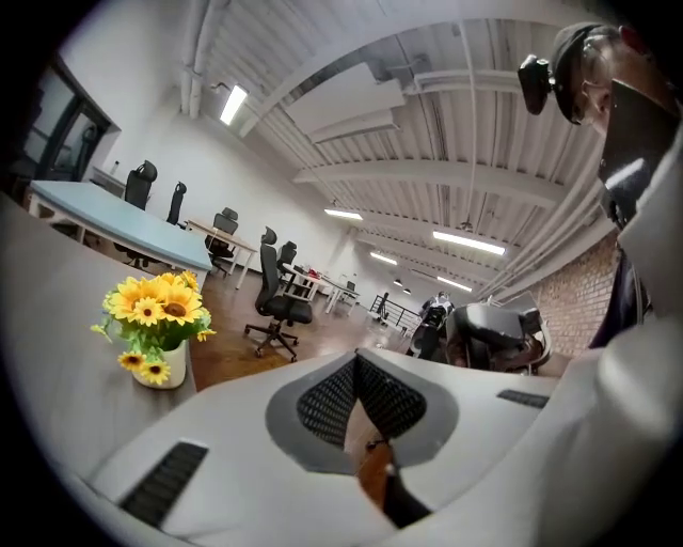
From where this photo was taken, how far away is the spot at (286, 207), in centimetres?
391.9 centimetres
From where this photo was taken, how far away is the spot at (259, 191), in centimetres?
324.8 centimetres
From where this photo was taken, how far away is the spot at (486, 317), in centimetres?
10.8 centimetres
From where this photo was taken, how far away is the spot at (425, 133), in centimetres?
146.9 centimetres
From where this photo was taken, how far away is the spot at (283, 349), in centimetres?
152.1 centimetres
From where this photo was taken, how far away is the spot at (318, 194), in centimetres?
452.4 centimetres
